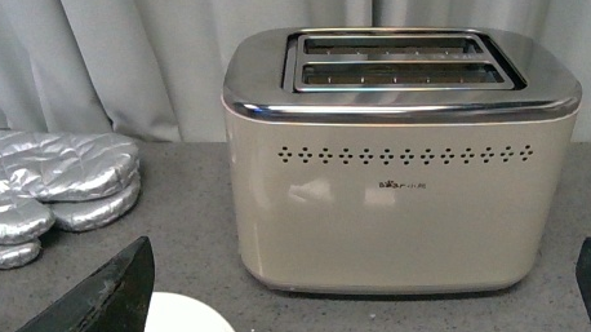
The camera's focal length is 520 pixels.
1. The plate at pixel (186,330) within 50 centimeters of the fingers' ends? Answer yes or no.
Yes.
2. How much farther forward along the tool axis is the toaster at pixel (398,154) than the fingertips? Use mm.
206 millimeters.
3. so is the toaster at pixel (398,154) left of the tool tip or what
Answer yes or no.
No.
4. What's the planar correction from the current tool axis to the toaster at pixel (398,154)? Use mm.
46 millimeters right / 107 millimeters down.
